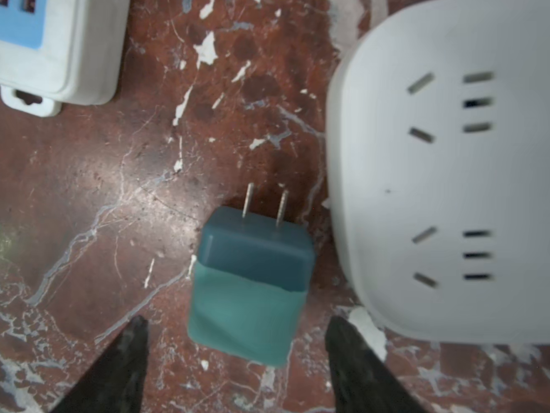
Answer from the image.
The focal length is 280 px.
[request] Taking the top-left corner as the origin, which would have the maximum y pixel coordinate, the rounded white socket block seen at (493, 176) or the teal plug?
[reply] the teal plug
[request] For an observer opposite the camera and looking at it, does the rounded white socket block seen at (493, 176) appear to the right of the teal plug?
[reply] no
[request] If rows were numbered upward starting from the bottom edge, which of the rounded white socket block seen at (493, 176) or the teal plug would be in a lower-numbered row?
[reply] the teal plug
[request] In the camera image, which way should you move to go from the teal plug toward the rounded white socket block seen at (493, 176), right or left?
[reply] right
